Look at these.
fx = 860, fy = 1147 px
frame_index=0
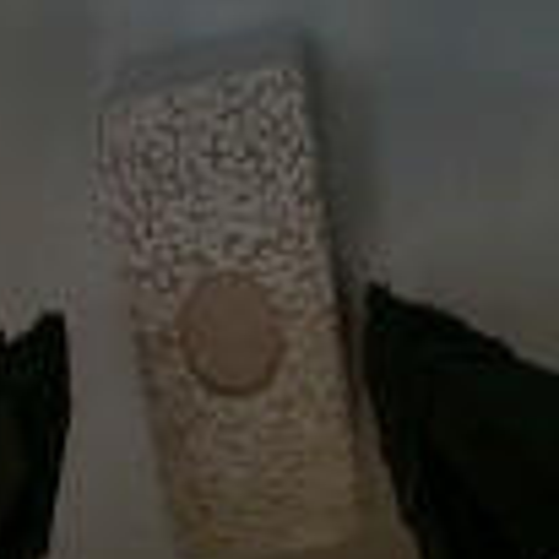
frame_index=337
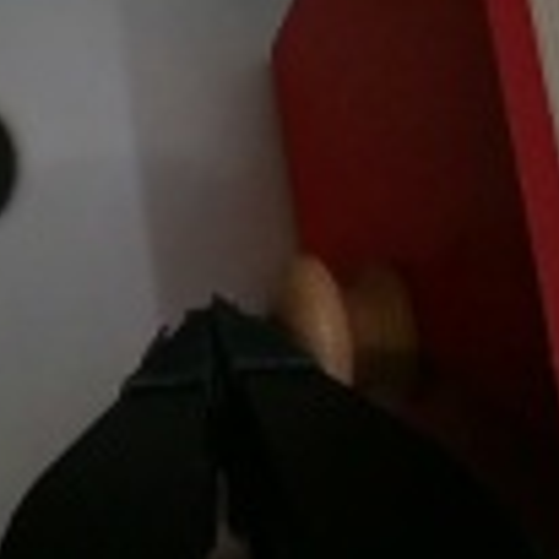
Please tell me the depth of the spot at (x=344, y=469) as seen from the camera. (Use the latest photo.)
The depth is 9.1 cm.

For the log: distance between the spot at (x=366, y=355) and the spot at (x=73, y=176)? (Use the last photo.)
~8.1 cm

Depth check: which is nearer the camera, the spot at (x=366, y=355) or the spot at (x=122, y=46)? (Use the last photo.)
The spot at (x=366, y=355) is nearer.

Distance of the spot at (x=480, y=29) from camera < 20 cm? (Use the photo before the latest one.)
Yep.

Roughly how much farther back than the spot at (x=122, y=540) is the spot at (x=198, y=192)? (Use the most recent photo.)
It's 11.5 cm deeper.

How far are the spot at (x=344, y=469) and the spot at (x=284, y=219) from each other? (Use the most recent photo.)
Approximately 10.9 cm.

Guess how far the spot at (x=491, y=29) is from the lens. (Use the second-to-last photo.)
Around 16.2 cm.

